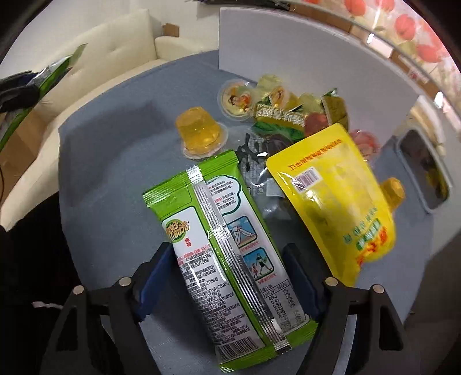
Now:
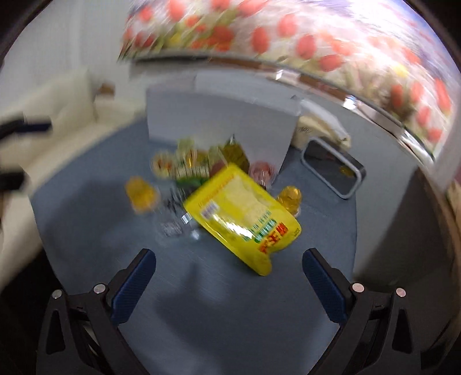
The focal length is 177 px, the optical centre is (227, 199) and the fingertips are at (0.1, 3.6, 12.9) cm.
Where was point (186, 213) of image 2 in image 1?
[265, 172]
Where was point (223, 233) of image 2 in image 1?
[318, 220]
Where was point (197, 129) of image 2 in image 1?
[288, 67]
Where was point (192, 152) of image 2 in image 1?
[281, 91]
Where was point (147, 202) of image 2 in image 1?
[206, 145]
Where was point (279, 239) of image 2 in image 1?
[377, 249]
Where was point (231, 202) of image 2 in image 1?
[337, 178]
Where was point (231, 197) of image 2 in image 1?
[337, 171]
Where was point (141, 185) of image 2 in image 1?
[201, 121]
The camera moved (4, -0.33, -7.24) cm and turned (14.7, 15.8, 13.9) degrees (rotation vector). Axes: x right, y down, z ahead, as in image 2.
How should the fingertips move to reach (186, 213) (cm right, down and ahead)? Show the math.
In image 1: (265, 172)
Lens distortion: small
Without the rotation = (265, 172) rotated by (-14.7, -15.8, -13.9) degrees = (214, 215)
Parallax in x = 214 - 186 = 28 px
Pixels from centre = 214 - 227 = -13 px
Depth = (focal length * move right - pixels from centre * move ahead) / parallax = (177 * 4 - (-13) * (-7.24)) / 28 = (708 - 94.12) / 28 = 613.88 / 28 = 21.9 cm
Right of the camera = (x - centre x) * depth / focal length = (186 - 227) * 21.9 / 177 = -5.1 cm
Down from the camera = (y - centre y) * depth / focal length = (213 - 199) * 21.9 / 177 = 1.7 cm
From the fingertips = (right, down, depth) - fingertips = (-5.1, 1.7, 21.9) - (0.1, 3.6, 12.9) = (-5.2, -1.9, 9.0) cm
Between the fingers? no
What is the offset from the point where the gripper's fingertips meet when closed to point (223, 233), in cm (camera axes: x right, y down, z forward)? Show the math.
In image 1: (318, 220)
Lens distortion: too large to triangulate
Estimated depth ~ 18.7 cm
Right of the camera = (x - centre x) * depth / focal length = (223 - 227) * 18.7 / 177 = -0.4 cm
Down from the camera = (y - centre y) * depth / focal length = (233 - 199) * 18.7 / 177 = 3.6 cm
From the fingertips = (right, down, depth) - fingertips = (-0.4, 3.6, 18.7) - (0.1, 3.6, 12.9) = (-0.5, 0.0, 5.8) cm
Between the fingers? no
